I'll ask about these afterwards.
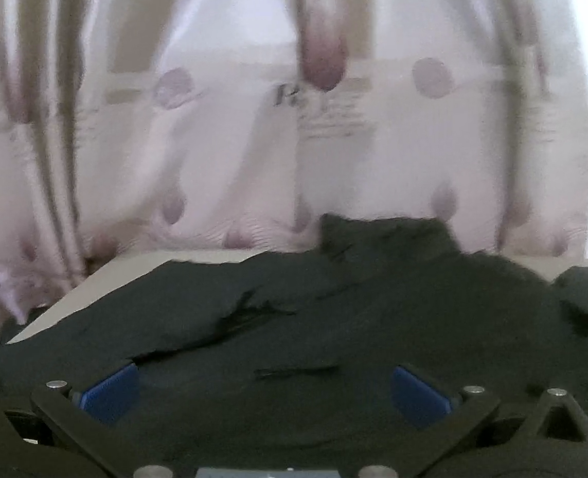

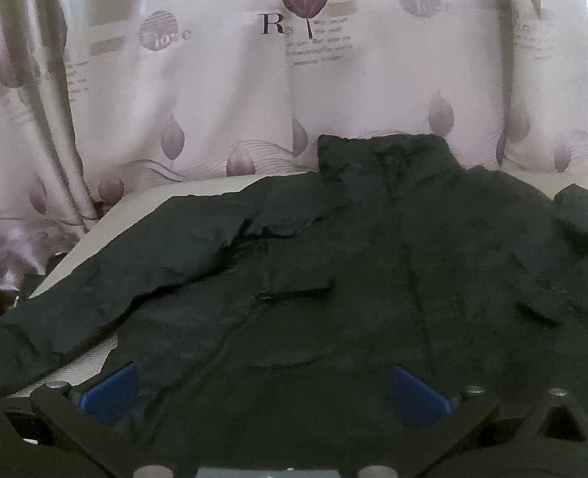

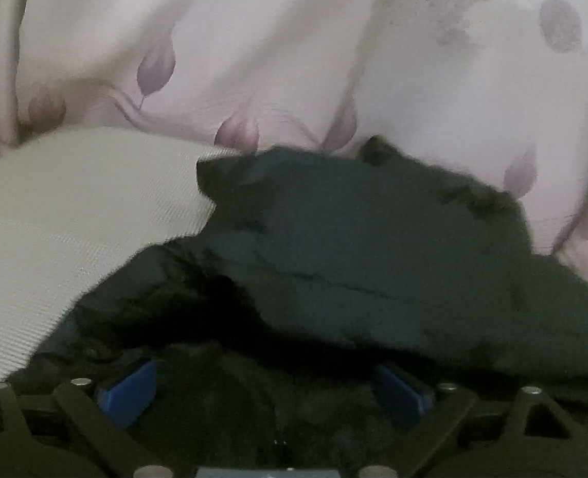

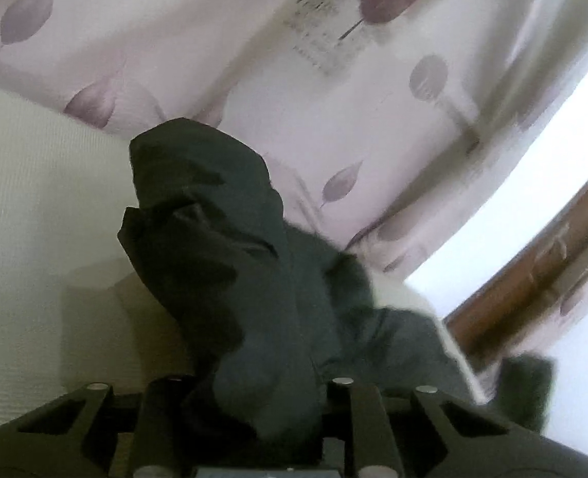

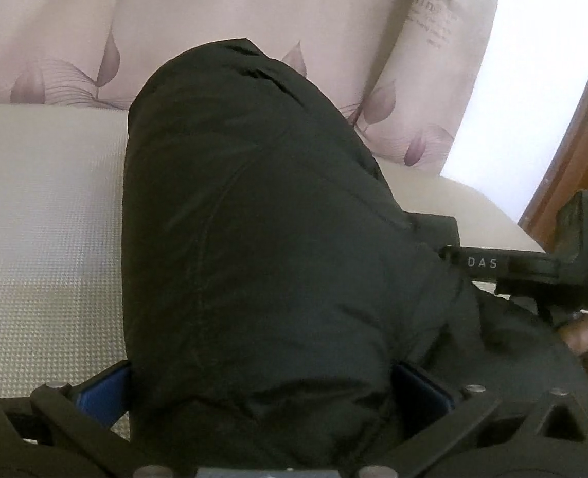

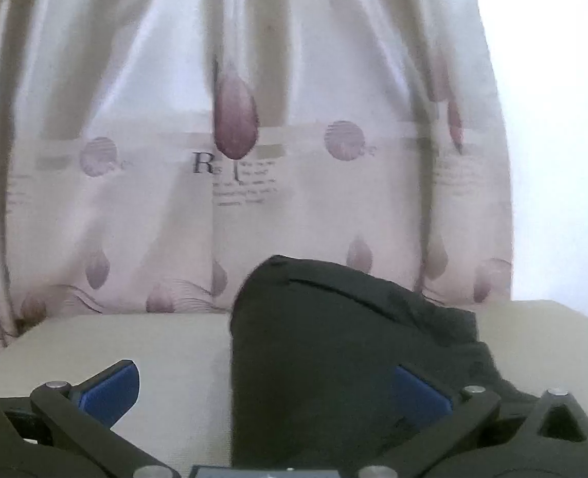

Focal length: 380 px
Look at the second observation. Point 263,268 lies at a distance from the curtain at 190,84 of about 0.426 metres.
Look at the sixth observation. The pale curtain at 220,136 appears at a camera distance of 0.603 metres.
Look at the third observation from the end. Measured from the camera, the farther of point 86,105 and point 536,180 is point 536,180.
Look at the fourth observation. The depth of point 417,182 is 0.684 metres.
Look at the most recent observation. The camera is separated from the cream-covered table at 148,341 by 0.568 metres.
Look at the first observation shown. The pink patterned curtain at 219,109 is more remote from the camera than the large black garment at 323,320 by 0.224 metres.
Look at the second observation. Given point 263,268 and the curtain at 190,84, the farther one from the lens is the curtain at 190,84.
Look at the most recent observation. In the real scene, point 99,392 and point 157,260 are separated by 0.638 metres, point to point.
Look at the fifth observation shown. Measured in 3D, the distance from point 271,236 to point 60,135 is 0.375 metres.
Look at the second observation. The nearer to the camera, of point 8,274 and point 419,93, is point 419,93.
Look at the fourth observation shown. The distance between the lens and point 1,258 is 0.185 metres.
